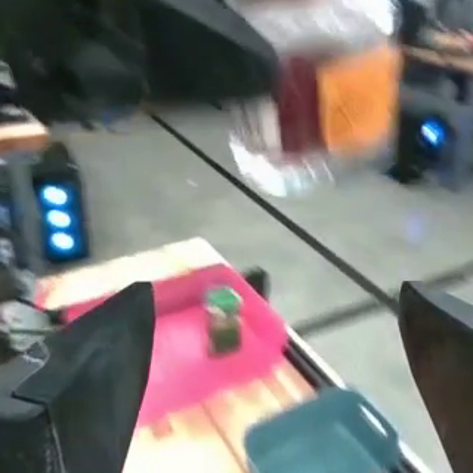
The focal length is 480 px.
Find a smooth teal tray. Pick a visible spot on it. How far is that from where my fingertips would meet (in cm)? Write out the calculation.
Where the fingertips would meet: pixel (289, 307), depth ≈ 10.9 cm
Smooth teal tray: pixel (322, 450), depth ≈ 54.5 cm
Forward = object depth - fingertip depth = 54.5 - 10.9 = 43.6 cm
Right of the fingertips ≈ 8.0 cm
Down from the fingertips ≈ 23.7 cm
Straight-line distance = sqrt(forward^2 + right^2 + down^2) = sqrt(43.6^2 + 8.0^2 + 23.7^2) = 50.3 cm
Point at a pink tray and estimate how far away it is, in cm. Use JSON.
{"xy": [191, 376], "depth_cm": 59.9}
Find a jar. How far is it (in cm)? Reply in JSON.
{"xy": [315, 130], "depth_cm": 11.1}
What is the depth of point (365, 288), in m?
2.303
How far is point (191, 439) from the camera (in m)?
0.557
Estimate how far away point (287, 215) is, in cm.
297.7
